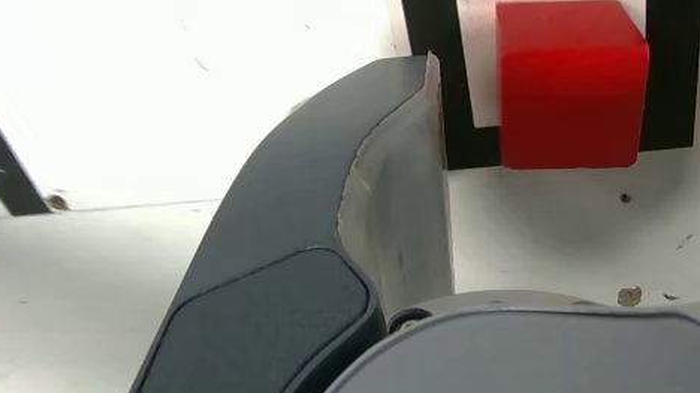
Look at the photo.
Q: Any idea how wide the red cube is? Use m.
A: It's about 0.040 meters across.
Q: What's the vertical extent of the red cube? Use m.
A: I'd say 0.041 meters.
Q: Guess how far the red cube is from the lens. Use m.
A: About 0.161 meters from the camera.
